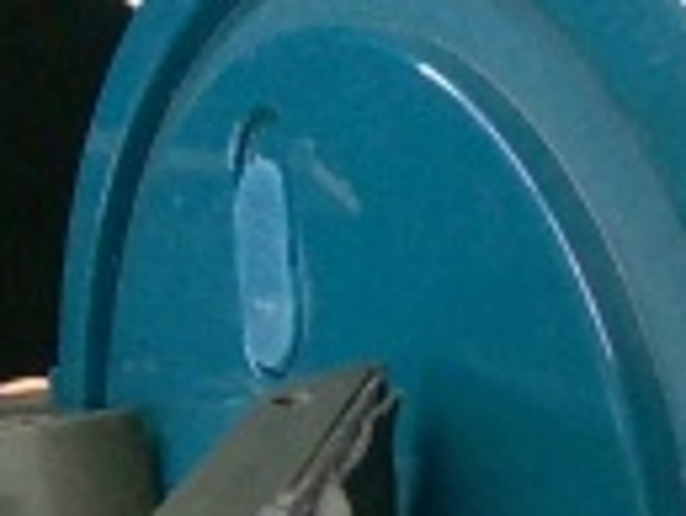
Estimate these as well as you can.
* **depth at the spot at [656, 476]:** 7.8 cm
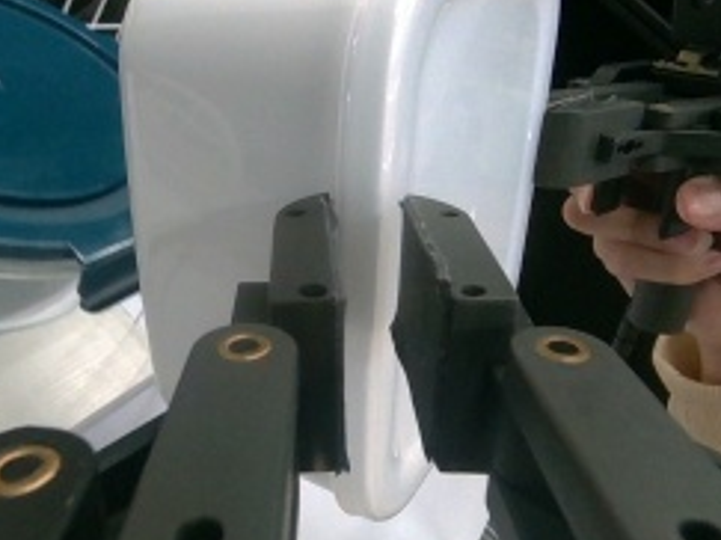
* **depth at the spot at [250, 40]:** 12.7 cm
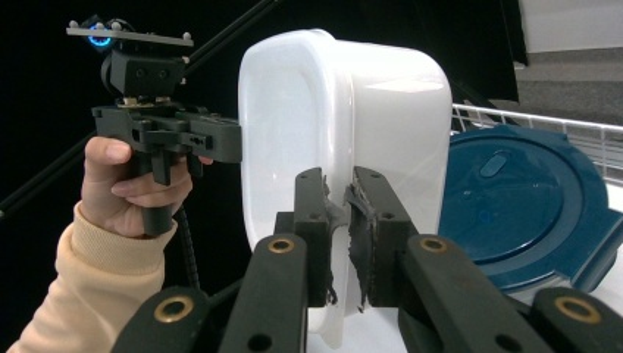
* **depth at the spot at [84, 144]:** 94.0 cm
